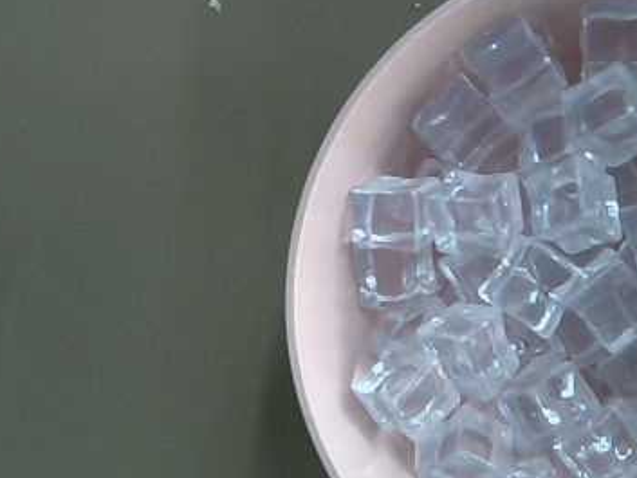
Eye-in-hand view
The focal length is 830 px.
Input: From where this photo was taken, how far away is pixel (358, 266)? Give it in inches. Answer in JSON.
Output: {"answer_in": 10.8}
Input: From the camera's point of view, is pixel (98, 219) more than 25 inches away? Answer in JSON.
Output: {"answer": false}
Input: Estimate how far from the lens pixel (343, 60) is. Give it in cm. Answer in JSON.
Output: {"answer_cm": 33.4}
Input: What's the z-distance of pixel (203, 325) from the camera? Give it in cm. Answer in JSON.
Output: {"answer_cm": 34.6}
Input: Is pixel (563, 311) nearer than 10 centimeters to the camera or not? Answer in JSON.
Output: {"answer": false}
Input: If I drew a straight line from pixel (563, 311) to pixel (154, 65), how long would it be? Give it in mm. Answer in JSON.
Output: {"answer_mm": 196}
